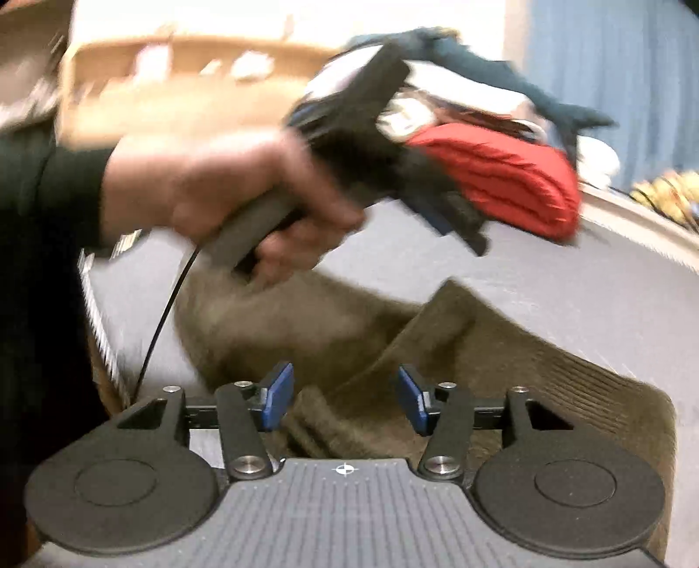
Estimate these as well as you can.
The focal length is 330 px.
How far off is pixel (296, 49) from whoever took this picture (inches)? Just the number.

45.9

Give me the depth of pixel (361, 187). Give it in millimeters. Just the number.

188

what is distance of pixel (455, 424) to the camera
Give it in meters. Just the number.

0.074

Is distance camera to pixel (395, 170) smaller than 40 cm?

Yes.

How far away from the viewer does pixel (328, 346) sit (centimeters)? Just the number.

36.5

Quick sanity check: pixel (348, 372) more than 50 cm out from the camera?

No.

